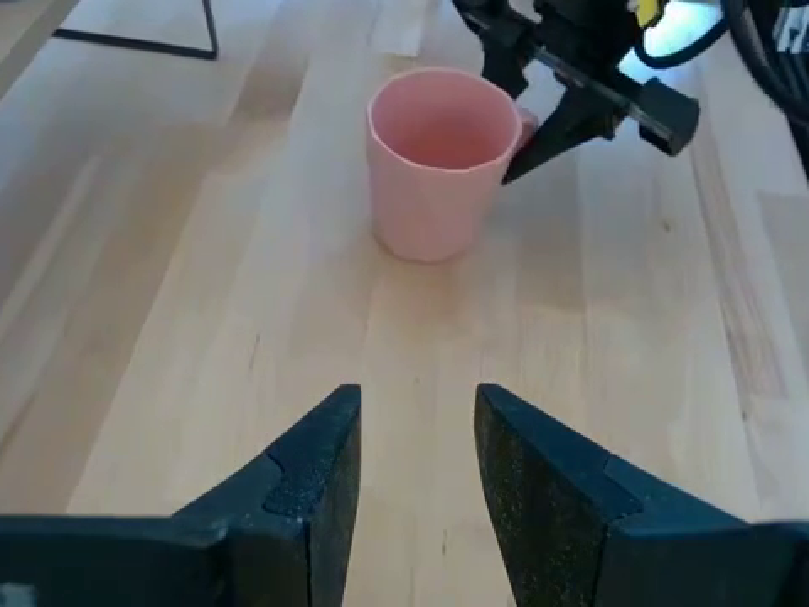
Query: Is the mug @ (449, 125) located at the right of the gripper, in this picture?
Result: Yes
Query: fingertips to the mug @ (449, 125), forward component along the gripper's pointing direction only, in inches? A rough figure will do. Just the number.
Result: 11
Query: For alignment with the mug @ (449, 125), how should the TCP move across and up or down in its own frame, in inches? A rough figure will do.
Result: 2 to the right / 2 up
